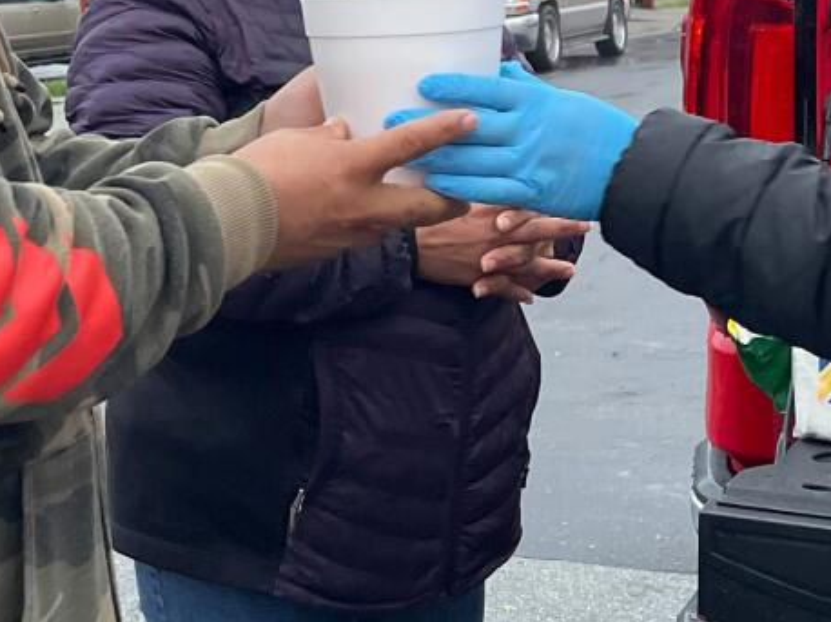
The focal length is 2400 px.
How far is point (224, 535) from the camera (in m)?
2.069
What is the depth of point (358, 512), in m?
2.057
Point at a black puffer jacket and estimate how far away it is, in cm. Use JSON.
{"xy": [300, 358], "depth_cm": 207.4}
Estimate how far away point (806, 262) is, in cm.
155.7
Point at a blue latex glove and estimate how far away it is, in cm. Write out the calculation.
Location: (527, 144)
Edges: (389, 118), (619, 162)
Apparent size = sqrt((619 - 389)^2 + (162 - 118)^2) = 234 px
Real size: about 16.3 cm
Depth = focal length * real size / apparent size = 2400 * 16.3 / 234 = 167.2 cm
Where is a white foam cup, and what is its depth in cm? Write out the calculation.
Location: (400, 44)
Edges: (320, 71), (507, 4)
Apparent size = sqrt((507 - 320)^2 + (71 - 4)^2) = 199 px
Real size: about 14.3 cm
Depth = focal length * real size / apparent size = 2400 * 14.3 / 199 = 172.5 cm
